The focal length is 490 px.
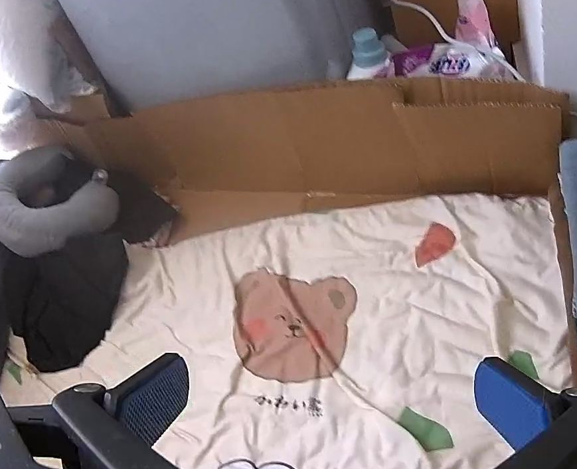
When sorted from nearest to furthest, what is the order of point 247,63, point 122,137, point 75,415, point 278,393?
point 75,415, point 278,393, point 247,63, point 122,137

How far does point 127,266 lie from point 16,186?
1.029 feet

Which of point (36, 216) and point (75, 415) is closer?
point (75, 415)

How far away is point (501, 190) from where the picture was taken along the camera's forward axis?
711 mm

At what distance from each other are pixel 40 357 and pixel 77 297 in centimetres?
14.9

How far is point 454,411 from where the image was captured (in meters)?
0.557

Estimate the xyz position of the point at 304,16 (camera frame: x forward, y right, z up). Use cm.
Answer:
(71.0, 1.9, 33.4)

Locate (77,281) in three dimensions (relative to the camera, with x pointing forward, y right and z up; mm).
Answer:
(822, -376, -80)

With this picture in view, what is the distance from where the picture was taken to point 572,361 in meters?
0.487

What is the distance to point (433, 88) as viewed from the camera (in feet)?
2.170

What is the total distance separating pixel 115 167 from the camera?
3.377 feet

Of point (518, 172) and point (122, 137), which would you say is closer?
point (518, 172)

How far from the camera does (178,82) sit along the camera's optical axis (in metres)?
0.850

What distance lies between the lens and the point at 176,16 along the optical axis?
73.7 centimetres

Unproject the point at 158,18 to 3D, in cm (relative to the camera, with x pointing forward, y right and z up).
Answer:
(74.8, -22.1, 35.6)

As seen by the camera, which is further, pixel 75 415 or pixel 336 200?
pixel 336 200

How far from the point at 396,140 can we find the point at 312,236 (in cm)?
20.8

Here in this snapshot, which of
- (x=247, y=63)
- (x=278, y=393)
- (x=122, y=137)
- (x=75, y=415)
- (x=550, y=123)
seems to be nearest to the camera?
(x=75, y=415)

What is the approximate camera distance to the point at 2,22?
727mm

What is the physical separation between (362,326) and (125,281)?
43.7cm

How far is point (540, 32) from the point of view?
1.723 ft

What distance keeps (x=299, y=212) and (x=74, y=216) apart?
16.42 inches

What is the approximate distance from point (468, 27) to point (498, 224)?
0.331 metres
